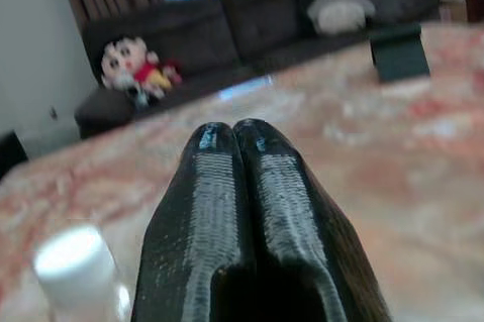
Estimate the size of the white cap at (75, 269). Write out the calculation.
Physical span ≈ 3.2 cm
Endpoints: (59, 234), (90, 301)
Span in the image = √((90 − 59)² + (301 − 234)²) = 74 px
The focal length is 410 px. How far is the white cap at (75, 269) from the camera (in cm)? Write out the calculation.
Distance = focal length × physical span / span in the image = 410 × 3.2 / 74 = 17.7 cm
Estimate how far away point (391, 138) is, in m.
0.44
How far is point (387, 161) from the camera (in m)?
0.41
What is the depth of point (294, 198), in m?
0.06
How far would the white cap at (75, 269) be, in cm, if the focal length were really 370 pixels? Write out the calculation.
Distance = focal length × physical span / span in the image = 370 × 3.2 / 74 = 16.0 cm
